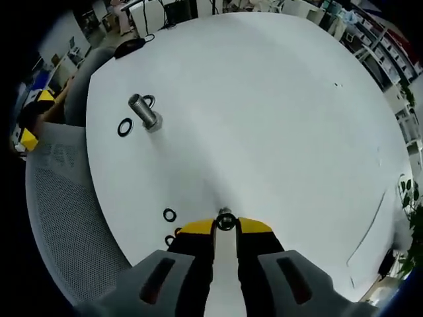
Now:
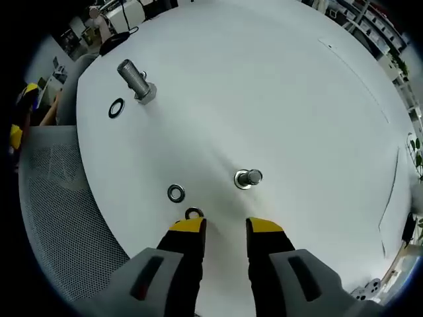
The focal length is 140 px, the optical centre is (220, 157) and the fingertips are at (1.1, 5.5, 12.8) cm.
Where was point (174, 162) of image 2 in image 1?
[171, 190]
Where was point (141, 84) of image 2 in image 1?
[149, 115]
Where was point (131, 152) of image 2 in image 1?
[136, 174]
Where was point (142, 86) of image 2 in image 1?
[150, 117]
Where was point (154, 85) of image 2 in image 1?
[160, 116]
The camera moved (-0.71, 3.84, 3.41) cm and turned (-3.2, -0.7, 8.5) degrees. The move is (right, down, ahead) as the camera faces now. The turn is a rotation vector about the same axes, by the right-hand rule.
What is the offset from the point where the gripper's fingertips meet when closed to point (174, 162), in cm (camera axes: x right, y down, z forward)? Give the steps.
In image 1: (171, 190)
Lens distortion: too large to triangulate
Depth by eye ≈ 14.3 cm
Right of the camera ≈ -4.9 cm
Down from the camera ≈ 0.5 cm
From the fingertips = (right, down, depth) − fingertips = (-4.9, 0.5, 14.3) − (1.1, 5.5, 12.8) = (-6.0, -5.0, 1.5) cm
Between the fingers? no
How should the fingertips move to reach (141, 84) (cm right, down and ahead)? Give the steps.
In image 1: (149, 115)
Lens distortion: too large to triangulate
Depth by eye ≈ 13.5 cm
Right of the camera ≈ -9.7 cm
Down from the camera ≈ -9.1 cm
From the fingertips = (right, down, depth) − fingertips = (-9.7, -9.1, 13.5) − (1.1, 5.5, 12.8) = (-10.8, -14.6, 0.7) cm
Between the fingers? no
